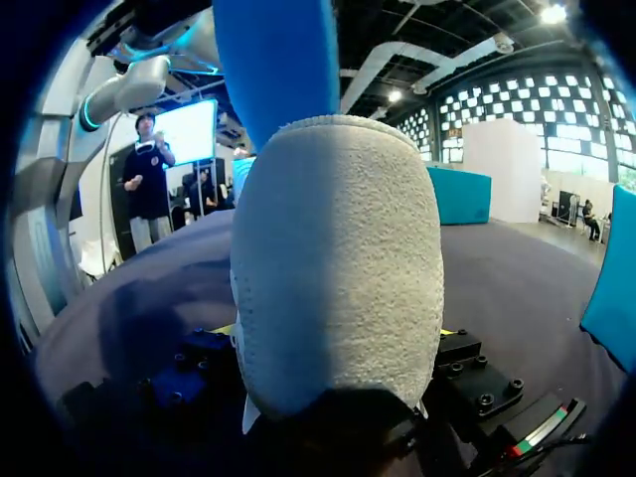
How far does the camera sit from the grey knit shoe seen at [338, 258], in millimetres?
50
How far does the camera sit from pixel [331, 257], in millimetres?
50
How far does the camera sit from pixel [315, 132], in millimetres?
57
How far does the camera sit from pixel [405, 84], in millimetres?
4716
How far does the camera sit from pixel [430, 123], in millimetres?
5284
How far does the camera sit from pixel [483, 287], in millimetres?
187
